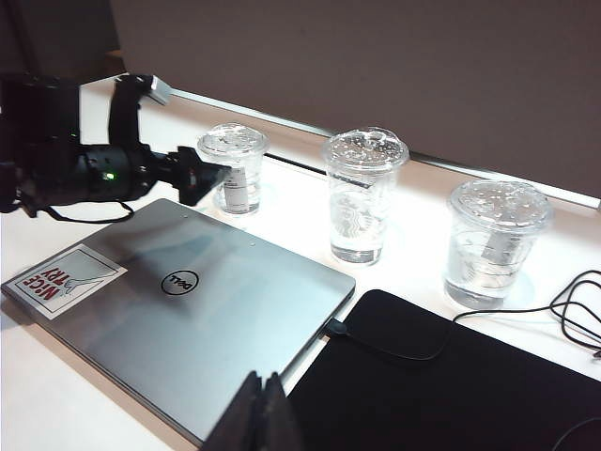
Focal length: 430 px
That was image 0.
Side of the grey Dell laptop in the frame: left.
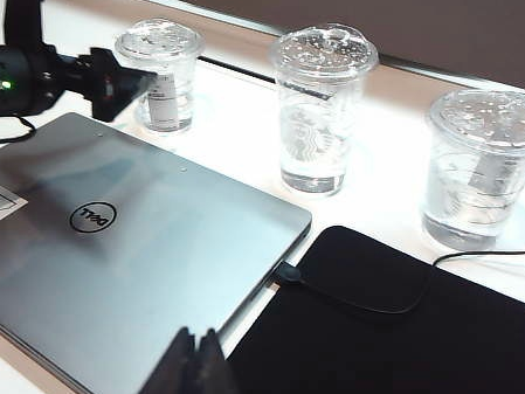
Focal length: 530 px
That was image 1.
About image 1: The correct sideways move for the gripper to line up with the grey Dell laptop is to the left.
